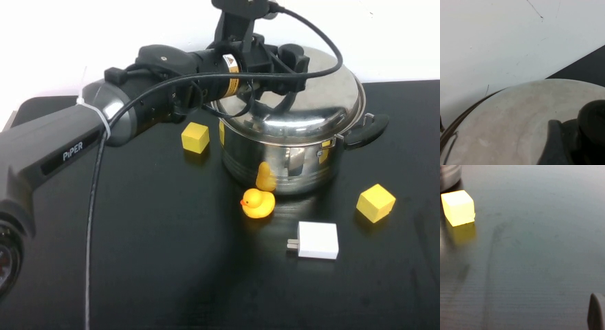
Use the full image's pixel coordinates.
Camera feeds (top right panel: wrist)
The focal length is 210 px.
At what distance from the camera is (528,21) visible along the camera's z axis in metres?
0.316

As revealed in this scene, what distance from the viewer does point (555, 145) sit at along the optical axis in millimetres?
85

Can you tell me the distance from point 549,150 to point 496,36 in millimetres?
237

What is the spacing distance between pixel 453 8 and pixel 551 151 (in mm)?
214

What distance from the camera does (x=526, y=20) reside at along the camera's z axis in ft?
1.031

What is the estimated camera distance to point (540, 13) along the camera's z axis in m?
0.323

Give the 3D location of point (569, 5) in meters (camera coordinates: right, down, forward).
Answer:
(0.078, -0.129, 0.352)

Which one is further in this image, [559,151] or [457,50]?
[457,50]

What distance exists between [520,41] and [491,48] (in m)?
0.051

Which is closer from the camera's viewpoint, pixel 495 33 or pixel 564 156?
pixel 564 156

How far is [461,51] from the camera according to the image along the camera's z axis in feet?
0.891

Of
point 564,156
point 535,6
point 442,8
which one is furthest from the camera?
point 535,6

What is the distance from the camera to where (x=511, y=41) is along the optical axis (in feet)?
1.032

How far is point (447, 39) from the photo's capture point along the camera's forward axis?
254mm

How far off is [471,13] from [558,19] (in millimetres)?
159

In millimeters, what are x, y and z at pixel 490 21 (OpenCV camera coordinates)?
(-43, -81, 277)

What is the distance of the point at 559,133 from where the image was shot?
9.4 cm
